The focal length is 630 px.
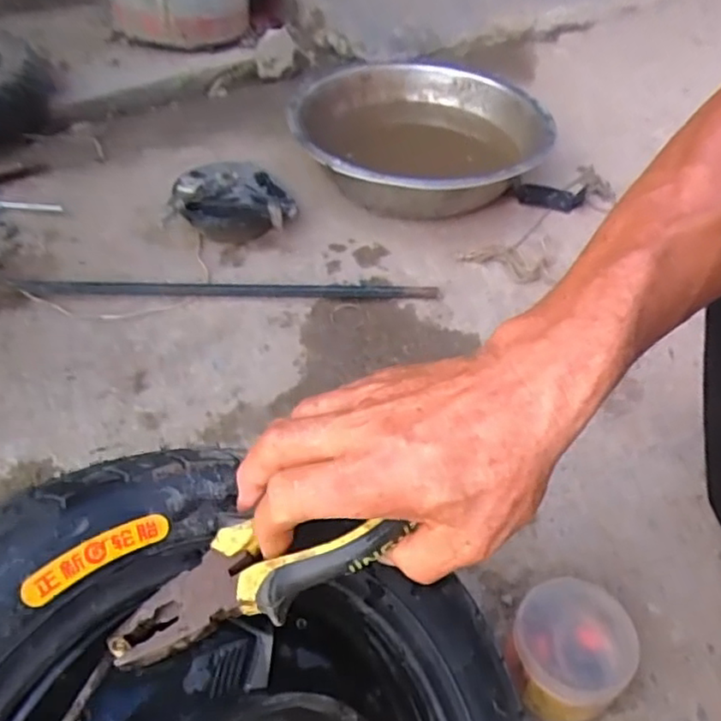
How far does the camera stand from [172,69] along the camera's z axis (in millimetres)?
1286

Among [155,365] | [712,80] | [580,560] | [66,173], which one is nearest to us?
[580,560]

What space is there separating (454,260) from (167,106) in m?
0.71

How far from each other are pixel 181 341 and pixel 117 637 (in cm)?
47.2

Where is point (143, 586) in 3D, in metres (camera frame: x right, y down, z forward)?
(-0.105, 0.109, 0.304)

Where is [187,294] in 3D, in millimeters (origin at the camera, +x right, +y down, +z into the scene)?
(-214, -81, 780)

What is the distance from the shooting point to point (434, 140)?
105.8cm

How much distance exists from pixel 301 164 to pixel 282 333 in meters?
0.38

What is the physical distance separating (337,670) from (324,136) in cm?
78.2

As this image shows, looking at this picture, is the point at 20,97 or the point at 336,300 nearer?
the point at 336,300

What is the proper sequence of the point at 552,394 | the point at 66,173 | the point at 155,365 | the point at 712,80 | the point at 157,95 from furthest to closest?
the point at 712,80 > the point at 157,95 > the point at 66,173 > the point at 155,365 > the point at 552,394

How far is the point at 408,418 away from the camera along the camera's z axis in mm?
275

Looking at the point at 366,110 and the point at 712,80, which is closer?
the point at 366,110

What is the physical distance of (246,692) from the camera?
323 mm

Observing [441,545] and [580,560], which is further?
[580,560]

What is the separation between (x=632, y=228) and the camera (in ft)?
0.94

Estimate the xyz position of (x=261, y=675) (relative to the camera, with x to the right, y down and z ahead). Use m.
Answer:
(-0.052, 0.165, 0.331)

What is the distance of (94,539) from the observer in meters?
0.29

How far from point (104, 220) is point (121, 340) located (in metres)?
0.28

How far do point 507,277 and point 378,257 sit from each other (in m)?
0.17

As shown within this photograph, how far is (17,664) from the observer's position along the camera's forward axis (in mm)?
266

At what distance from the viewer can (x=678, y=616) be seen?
524 mm

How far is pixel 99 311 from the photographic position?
75.4 centimetres
